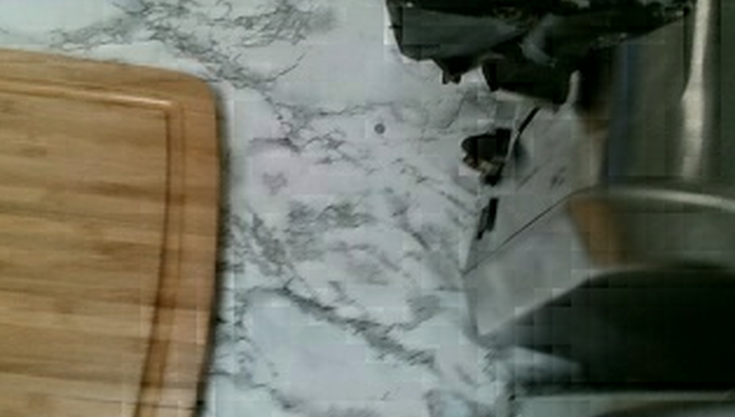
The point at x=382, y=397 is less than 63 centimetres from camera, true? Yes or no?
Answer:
Yes
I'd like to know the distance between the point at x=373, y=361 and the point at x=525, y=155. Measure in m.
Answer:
0.133 metres or so.
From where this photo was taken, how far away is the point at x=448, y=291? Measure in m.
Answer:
0.374 metres from the camera.
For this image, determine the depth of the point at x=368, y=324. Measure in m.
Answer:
It's about 0.365 metres away.
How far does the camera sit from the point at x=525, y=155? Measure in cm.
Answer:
I'd say 29.2 centimetres.
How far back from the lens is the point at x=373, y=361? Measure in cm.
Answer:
36.0 centimetres, roughly.
